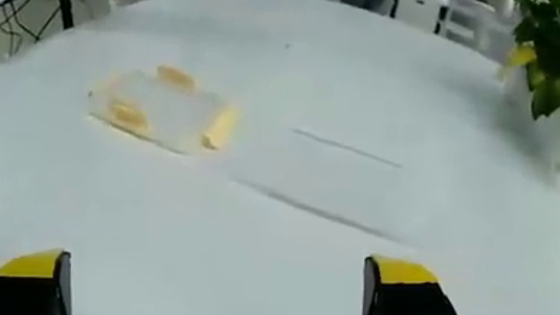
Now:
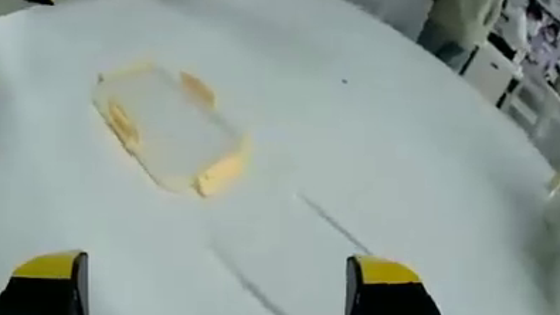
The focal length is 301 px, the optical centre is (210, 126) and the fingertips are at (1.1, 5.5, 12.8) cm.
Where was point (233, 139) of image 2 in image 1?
[220, 105]
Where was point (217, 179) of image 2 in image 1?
[220, 134]
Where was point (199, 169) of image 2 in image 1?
[203, 131]
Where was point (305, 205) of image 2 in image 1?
[300, 135]
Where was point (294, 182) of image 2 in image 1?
[281, 122]
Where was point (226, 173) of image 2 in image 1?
[225, 129]
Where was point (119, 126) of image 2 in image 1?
[125, 120]
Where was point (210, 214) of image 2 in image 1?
[225, 159]
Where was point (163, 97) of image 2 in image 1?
[151, 90]
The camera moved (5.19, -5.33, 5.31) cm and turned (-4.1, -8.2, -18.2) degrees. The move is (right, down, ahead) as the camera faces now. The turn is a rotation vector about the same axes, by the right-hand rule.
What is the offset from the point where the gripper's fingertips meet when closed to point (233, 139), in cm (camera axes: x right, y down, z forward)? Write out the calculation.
Match in image 1: (220, 105)
Lens distortion: small
Without the rotation = (220, 105) rotated by (4.1, 8.2, 18.2) degrees = (273, 94)
Shift in y = 94 - 139 = -45 px
Pixels from centre = 94 - 126 = -32 px
Depth = (focal length * move down - pixels from centre * move ahead) / shift = (301 * (-5.33) - (-32) * 5.31) / (-45) = (-1604.33 - (-169.92)) / (-45) = -1434.41 / (-45) = 31.9 cm
Right of the camera = (x - centre x) * depth / focal length = (233 - 210) * 31.9 / 301 = 2.4 cm
Down from the camera = (y - centre y) * depth / focal length = (139 - 126) * 31.9 / 301 = 1.4 cm
From the fingertips = (right, down, depth) - fingertips = (2.4, 1.4, 31.9) - (1.1, 5.5, 12.8) = (1.3, -4.1, 19.1) cm
Between the fingers? no
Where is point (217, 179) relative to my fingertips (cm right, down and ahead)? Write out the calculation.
Match in image 1: (220, 134)
Lens distortion: small
Without the rotation = (220, 134) rotated by (4.1, 8.2, 18.2) degrees = (263, 122)
Shift in y = 122 - 179 = -57 px
Pixels from centre = 122 - 126 = -4 px
Depth = (focal length * move down - pixels from centre * move ahead) / shift = (301 * (-5.33) - (-4) * 5.31) / (-57) = (-1604.33 - (-21.24)) / (-57) = -1583.09 / (-57) = 27.8 cm
Right of the camera = (x - centre x) * depth / focal length = (217 - 210) * 27.8 / 301 = 0.6 cm
Down from the camera = (y - centre y) * depth / focal length = (179 - 126) * 27.8 / 301 = 4.9 cm
From the fingertips = (right, down, depth) - fingertips = (0.6, 4.9, 27.8) - (1.1, 5.5, 12.8) = (-0.5, -0.6, 15.0) cm
Between the fingers? no
